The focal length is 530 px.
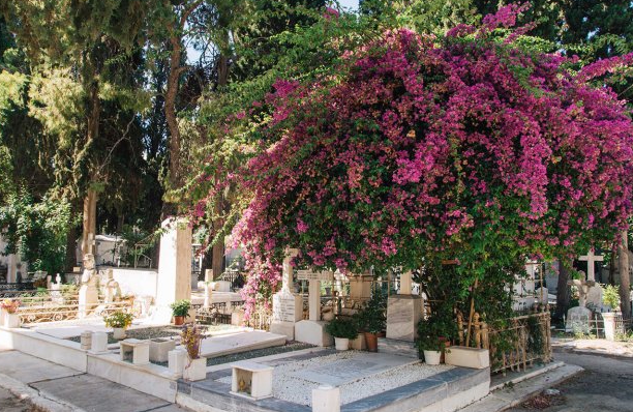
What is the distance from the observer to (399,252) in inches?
290

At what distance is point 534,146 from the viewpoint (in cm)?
673

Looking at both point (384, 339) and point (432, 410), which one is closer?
point (432, 410)

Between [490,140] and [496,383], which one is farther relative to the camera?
[496,383]

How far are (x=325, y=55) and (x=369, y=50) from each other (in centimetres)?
95

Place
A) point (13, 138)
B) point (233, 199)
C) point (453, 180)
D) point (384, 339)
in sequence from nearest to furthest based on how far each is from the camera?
point (453, 180) → point (384, 339) → point (233, 199) → point (13, 138)

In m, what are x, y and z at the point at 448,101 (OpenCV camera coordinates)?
(1.74, -1.38, 7.08)

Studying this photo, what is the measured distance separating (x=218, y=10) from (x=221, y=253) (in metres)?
9.98

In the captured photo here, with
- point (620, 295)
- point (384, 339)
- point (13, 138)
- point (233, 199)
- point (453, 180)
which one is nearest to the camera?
point (453, 180)

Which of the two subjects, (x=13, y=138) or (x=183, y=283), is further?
(x=13, y=138)

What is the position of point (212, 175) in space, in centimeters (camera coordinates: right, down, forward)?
(-170, -50, 852)

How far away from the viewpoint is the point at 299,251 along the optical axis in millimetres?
8274

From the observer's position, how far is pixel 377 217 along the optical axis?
698cm

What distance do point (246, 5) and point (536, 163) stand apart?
15101 millimetres

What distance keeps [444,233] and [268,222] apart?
9.11 feet

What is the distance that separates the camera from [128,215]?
26332 millimetres

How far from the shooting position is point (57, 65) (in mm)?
21428

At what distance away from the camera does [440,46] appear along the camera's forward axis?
8125 mm

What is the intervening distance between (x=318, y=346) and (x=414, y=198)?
512cm

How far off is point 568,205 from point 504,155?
1.38 m

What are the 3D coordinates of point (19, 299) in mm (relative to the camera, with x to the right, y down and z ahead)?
(-8257, 2599, 14137)

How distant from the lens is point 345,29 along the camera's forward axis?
746 centimetres

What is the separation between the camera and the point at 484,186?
6.92m
